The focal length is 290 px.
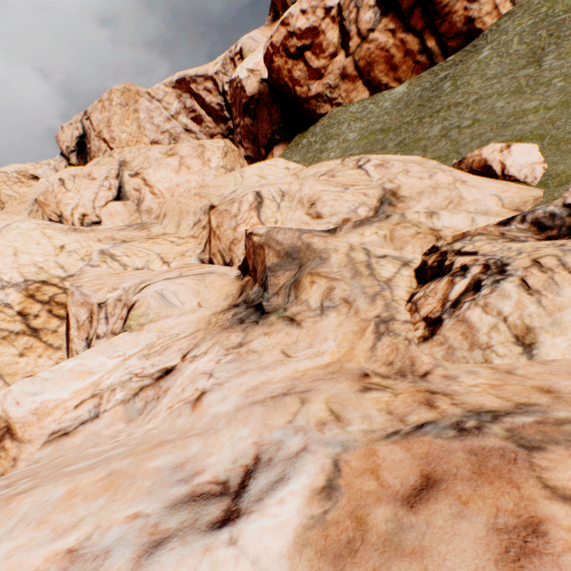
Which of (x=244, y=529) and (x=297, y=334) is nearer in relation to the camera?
(x=244, y=529)

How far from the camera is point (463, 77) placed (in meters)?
22.2

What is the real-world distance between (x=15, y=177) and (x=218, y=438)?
95782 mm

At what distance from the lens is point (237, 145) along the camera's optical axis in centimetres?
4484

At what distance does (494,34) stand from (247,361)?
34.1m

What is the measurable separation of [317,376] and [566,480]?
133 inches

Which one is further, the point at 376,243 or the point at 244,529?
the point at 376,243

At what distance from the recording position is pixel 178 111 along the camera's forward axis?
56.4 metres

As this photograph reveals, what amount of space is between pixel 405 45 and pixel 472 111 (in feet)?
53.8

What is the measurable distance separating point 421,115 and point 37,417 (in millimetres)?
27581

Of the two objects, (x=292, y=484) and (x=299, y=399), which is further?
(x=299, y=399)

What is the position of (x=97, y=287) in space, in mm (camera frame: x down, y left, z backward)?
(101, 8464, -12867)

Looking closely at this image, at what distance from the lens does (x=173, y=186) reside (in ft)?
93.4

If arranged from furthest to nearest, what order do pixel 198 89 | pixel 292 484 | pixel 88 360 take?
1. pixel 198 89
2. pixel 88 360
3. pixel 292 484

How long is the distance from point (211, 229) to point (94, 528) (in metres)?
12.7

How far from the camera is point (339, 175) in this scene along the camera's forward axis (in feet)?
49.0

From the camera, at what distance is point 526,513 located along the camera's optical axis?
1.64 metres

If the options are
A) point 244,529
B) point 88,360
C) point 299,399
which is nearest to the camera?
point 244,529

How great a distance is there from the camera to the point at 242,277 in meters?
11.6

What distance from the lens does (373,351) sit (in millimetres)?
5215

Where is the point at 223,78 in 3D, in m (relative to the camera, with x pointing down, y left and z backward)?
(-35.72, 10.72, -49.38)

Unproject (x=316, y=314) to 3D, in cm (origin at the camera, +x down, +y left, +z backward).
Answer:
(72, -76, -705)

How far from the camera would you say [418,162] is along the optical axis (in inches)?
615
